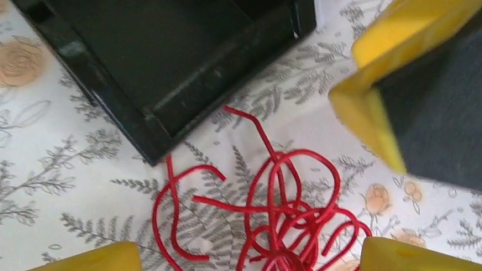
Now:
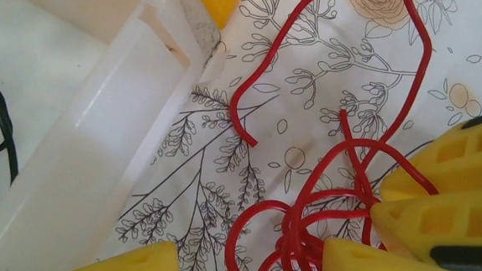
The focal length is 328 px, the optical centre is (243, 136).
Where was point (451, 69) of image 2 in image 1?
out of view
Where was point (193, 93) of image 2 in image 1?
out of view
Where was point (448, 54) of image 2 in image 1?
out of view
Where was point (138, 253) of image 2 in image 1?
on the gripper
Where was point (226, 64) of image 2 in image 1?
out of view
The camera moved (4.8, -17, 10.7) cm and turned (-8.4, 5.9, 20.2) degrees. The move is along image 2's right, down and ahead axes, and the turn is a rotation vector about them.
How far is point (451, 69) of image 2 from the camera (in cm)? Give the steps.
In image 1: out of view, so can't triangulate
Estimated depth ≈ 16.1 cm
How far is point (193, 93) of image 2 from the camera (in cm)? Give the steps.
In image 1: out of view, so can't triangulate
Estimated depth ≈ 12.8 cm
